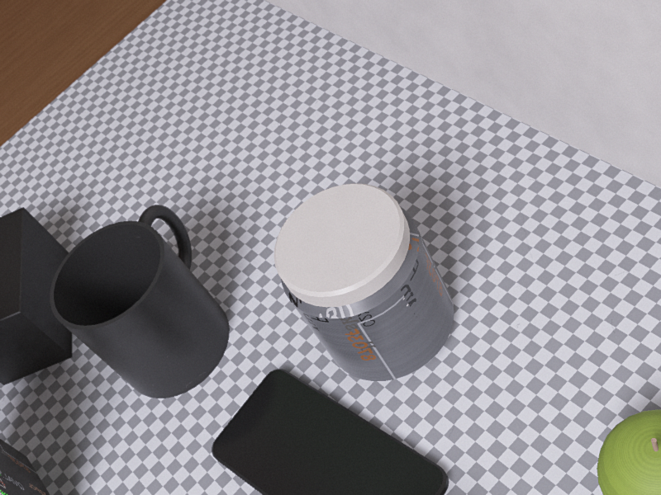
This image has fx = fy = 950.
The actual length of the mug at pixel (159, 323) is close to 5 inches.
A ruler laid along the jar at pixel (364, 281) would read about 5 inches.
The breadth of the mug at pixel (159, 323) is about 4 inches.
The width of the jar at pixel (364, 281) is 3 inches.
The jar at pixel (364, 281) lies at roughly 21 inches from the camera.
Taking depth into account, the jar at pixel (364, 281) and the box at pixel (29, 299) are 11 inches apart.
